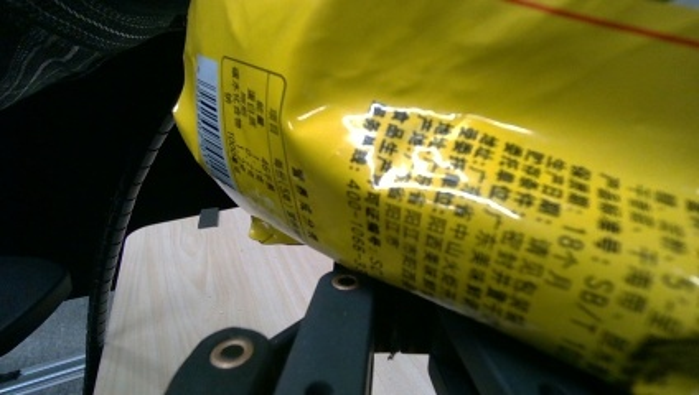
Depth reading at point <32, 305>? Approximately 23.4 centimeters
how far away is point <32, 346> from the camera in this shot Approximately 105.3 centimeters
Is point <193, 129> farther from the camera than point <305, 283>? Reply YES or NO. NO
is point <187, 297> closer than 60 centimeters to the camera
Reply YES or NO. YES
Give an estimate of the distance between point <305, 283> and point <193, 129>. Approximately 24.8 centimeters
How far apart, point to point, are point <32, 305> and point <32, 346>? Approximately 115.6 centimeters
In this photo, does point <564, 86> lie less than 8 centimeters from the point the shot was taken from? Reply YES or NO. YES
How far does the camera sit from point <218, 78>? Approximately 7.0 centimeters
